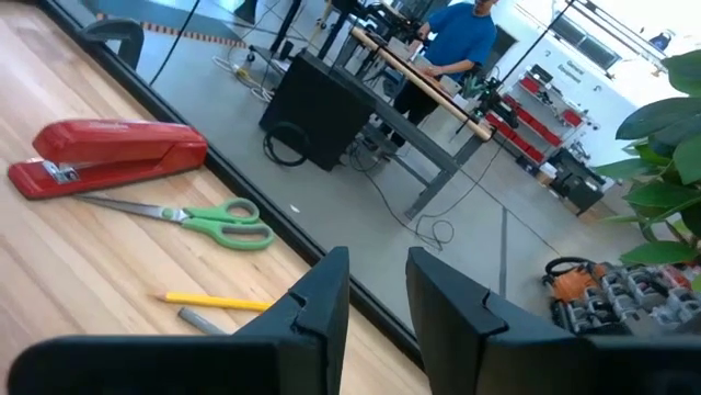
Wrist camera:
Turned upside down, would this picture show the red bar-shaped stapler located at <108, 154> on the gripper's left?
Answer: no
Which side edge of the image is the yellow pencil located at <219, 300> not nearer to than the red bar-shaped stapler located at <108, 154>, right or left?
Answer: left
